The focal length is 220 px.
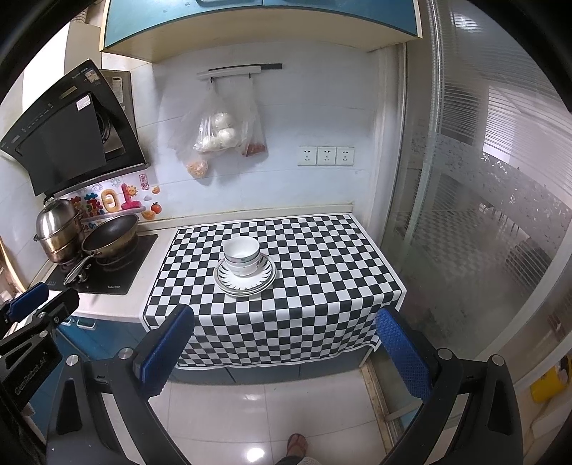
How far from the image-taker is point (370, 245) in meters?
0.821

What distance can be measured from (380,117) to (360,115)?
0.115 metres

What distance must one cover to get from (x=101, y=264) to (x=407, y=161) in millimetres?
1277

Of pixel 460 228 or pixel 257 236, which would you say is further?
pixel 257 236

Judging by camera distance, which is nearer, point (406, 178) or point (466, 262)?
point (466, 262)

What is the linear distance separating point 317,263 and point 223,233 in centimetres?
42.4

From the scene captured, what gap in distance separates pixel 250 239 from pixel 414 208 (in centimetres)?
59.7

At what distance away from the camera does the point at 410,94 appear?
0.555 m

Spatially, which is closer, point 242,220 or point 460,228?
point 460,228

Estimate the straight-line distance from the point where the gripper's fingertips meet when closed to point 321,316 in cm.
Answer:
52.0

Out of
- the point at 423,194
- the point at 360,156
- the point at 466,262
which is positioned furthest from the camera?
the point at 360,156

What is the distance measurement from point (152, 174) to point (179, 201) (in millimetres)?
187

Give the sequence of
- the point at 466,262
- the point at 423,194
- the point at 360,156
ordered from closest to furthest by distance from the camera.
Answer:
the point at 466,262 < the point at 423,194 < the point at 360,156

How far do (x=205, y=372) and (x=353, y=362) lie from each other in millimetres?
724

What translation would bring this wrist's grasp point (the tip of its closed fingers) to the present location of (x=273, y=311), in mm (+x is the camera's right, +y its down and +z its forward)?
(-29, 160, 457)

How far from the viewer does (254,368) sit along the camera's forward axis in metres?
0.821

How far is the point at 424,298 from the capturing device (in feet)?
2.210

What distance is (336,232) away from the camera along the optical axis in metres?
0.899

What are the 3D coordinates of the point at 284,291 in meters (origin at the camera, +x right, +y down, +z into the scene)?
(0.003, 0.152, 0.645)

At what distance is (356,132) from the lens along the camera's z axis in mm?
822

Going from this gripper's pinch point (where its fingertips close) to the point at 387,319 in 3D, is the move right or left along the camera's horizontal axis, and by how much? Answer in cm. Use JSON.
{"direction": "right", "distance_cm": 5.3}

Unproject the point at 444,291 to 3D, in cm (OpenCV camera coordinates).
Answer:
(52.6, 16.7, 56.1)

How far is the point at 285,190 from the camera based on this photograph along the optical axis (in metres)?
0.958

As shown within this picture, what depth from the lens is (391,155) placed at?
74.8 centimetres

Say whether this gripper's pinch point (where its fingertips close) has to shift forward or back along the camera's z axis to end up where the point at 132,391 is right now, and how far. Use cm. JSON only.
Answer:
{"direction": "back", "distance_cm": 8.2}

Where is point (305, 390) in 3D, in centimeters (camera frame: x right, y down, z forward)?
(11.7, 81.3, 98.4)

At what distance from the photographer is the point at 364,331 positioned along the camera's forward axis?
701 mm
